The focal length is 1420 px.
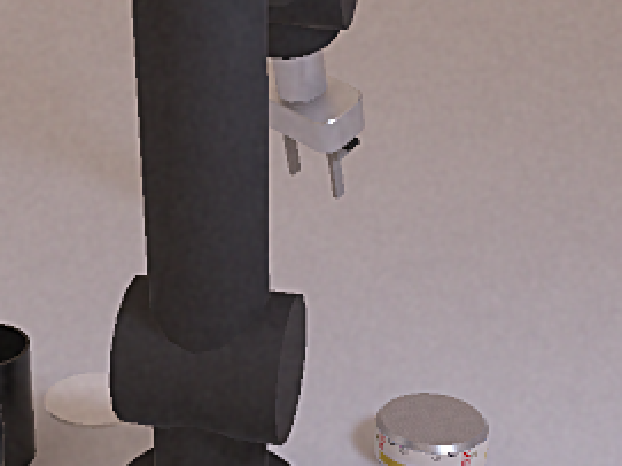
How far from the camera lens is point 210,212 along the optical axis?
2.907 ft

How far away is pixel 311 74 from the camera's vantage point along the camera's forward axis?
1246 millimetres

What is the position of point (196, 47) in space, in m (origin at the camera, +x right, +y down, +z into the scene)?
(-0.066, -0.108, 0.830)

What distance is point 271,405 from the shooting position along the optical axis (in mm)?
935

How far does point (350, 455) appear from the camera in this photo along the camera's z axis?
114.4cm

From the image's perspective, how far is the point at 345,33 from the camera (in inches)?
87.05

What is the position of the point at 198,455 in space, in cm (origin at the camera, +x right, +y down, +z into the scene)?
(-7.6, 15.3, 97.7)

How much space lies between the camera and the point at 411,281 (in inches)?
56.46

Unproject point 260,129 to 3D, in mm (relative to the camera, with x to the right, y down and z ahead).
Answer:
(-31, -63, 882)

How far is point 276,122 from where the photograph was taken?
1.290m

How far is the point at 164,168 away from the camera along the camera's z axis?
87.8 cm

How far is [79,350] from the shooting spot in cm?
128.0
